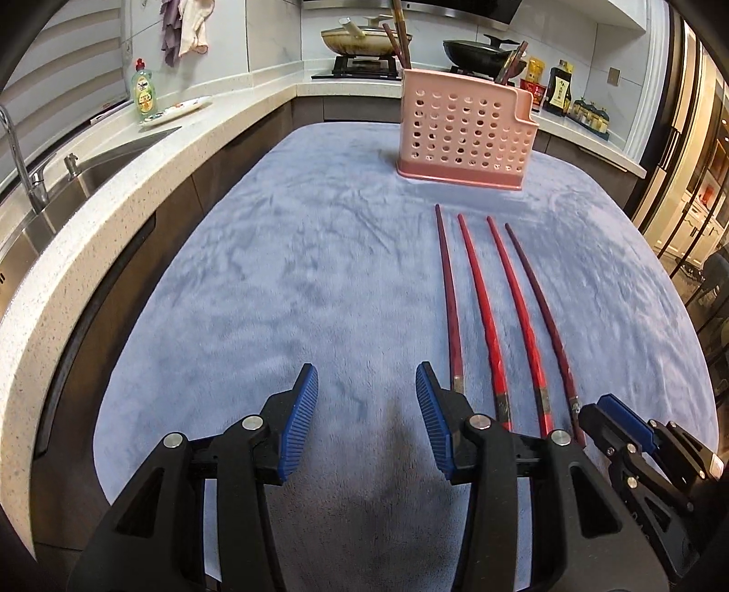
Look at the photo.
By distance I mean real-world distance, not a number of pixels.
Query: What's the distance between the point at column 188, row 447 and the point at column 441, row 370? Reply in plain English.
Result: I get 0.15 m.
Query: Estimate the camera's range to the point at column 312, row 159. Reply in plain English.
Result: It's roughly 0.38 m from the lens.
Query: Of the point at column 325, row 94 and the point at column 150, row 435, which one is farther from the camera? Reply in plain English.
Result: Looks like the point at column 325, row 94.
